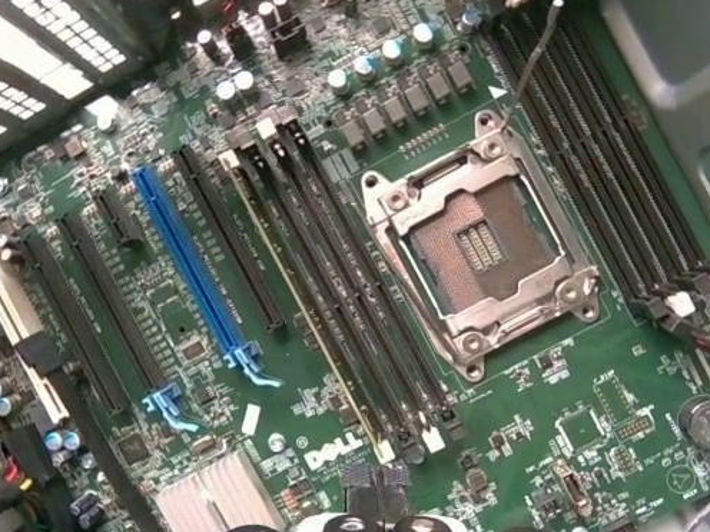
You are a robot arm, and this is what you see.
Judging from the image, how far is the surface at <308, 246> from the empty processor socket located at <483, 252>, in centimeters?
Answer:
7.6 centimeters
How far does the empty processor socket located at <483, 252> lie from the point of view of this shot, in centimeters?
Answer:
24.9 centimeters
please estimate depth for the surface at <404, 399>
In centimeters, please.
Answer:
24.6 centimeters
Find out if the surface at <487, 481> is farther than 50 centimeters from the camera
Answer yes or no.
Answer:
no
Report the point-to-point distance between the surface at <487, 481> and the surface at <498, 148>. In centimeters, please.
Answer:
14.6 centimeters
Depth estimate for the surface at <295, 0>, please. In centimeters, please.
Answer:
25.6 centimeters
How far would I have to move to get from the surface at <109, 396> to the surface at <295, 0> in a straight line, in centimeters?
Answer:
19.6 centimeters
Distance of the surface at <116, 502> relative to the surface at <404, 399>, in centimeters?
Answer:
14.3 centimeters
